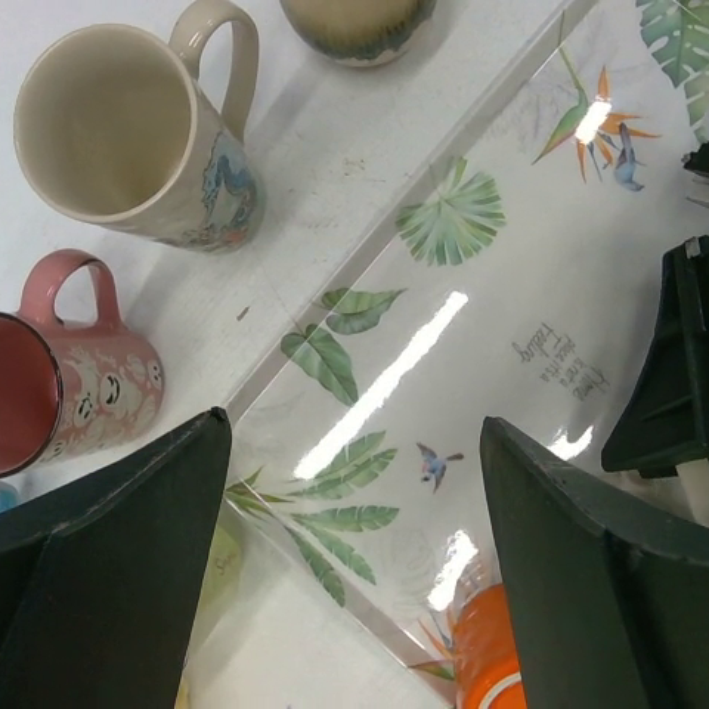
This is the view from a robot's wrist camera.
Q: If the arm jogs its gripper a bit to the left in the camera image, does that move it away from or toward the pink mug?
A: Toward
Q: Suppose the robot wants the pink mug dead centre in its view. Should it rotate the camera left or right?
A: Left
Q: Would you need to subtract from the leaf-patterned tray at <499, 296>'s x-coordinate to reach the centre's x?
A: Yes
